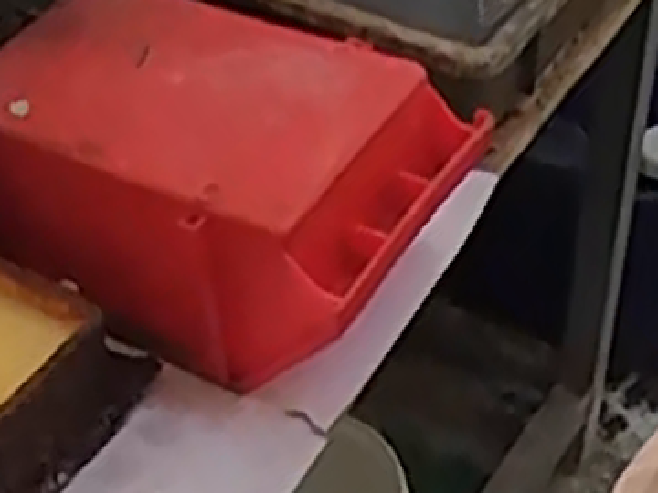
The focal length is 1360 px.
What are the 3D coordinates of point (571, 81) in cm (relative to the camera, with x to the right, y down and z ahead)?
(15.8, -10.8, 91.0)

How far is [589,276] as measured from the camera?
1.44 m

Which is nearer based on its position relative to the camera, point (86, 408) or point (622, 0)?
point (86, 408)

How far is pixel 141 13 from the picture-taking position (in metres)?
0.71

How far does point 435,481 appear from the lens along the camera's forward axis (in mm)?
1687

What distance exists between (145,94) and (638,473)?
33.0 centimetres

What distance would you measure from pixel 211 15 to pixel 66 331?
0.609 ft

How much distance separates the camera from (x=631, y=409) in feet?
5.58

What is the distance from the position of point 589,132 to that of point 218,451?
29.11 inches

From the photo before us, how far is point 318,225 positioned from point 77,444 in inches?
6.23

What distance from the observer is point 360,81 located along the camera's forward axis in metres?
0.67

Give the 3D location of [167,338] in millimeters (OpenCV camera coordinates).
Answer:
(-79, 45, 659)

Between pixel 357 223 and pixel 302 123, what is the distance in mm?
60

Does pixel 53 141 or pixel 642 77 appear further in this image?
pixel 642 77

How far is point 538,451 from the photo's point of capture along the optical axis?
58.18 inches

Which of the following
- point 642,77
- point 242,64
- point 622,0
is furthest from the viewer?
point 642,77

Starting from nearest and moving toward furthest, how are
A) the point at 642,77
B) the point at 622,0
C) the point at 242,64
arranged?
the point at 242,64
the point at 622,0
the point at 642,77

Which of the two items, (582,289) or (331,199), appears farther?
(582,289)

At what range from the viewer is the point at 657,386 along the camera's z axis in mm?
1732

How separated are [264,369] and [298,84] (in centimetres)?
14.2

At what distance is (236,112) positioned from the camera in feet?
2.21

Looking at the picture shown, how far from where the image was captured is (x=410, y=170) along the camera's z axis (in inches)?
26.13

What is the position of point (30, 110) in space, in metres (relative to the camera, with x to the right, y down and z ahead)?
(-0.144, -0.065, 0.656)
